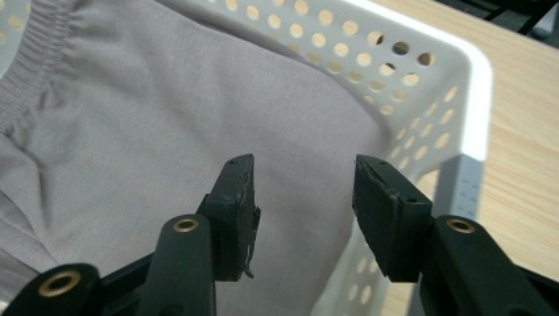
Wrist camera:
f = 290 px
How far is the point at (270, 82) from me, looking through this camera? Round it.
21 cm

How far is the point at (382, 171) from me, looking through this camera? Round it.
9 cm

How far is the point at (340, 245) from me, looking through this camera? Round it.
18 cm

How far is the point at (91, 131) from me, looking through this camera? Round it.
19 cm

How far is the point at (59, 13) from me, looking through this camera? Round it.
21 cm

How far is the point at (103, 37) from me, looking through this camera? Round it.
21 cm

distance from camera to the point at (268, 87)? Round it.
20 cm

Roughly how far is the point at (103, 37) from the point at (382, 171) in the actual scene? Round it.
23 cm

